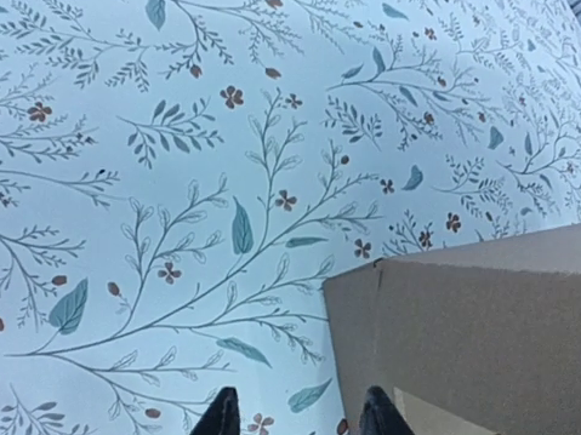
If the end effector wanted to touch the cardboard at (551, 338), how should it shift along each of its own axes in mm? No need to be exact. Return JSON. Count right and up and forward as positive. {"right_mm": 77, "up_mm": 1, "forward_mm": 16}
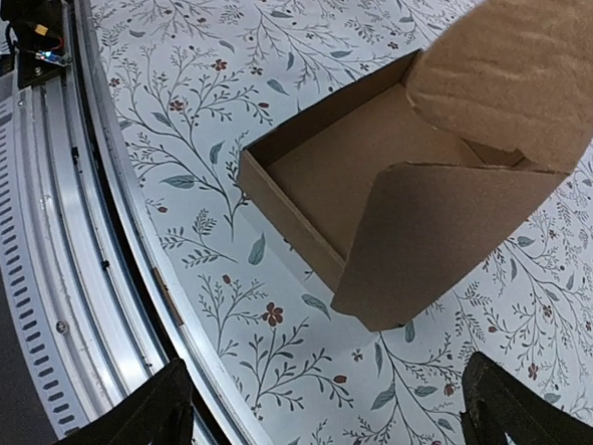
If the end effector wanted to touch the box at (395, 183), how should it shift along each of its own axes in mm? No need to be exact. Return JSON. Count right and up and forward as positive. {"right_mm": 20, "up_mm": 51, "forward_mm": 27}
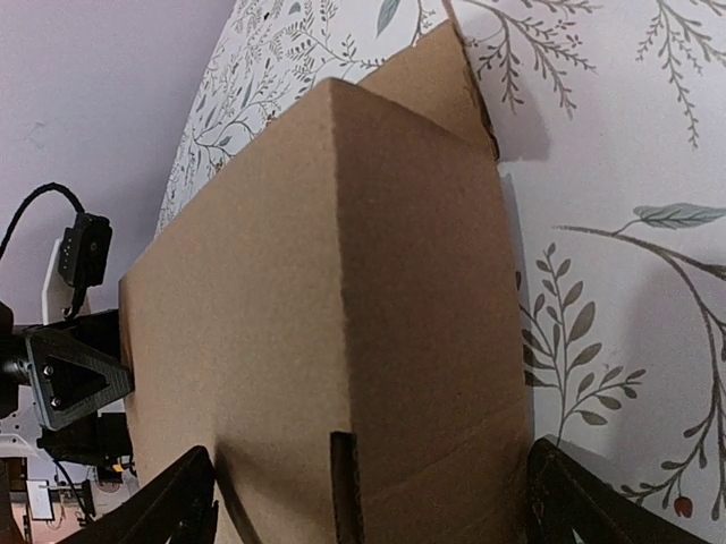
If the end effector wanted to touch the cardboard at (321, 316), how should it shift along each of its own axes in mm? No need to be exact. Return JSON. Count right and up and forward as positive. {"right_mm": -9, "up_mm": 52, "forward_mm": -6}
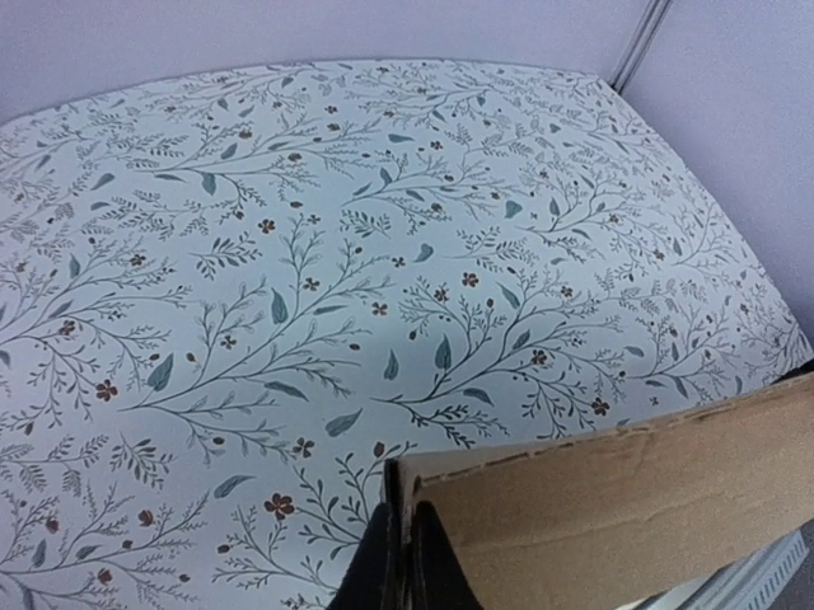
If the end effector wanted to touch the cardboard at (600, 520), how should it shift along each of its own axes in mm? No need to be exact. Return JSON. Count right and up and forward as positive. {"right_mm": 74, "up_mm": -47, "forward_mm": 28}
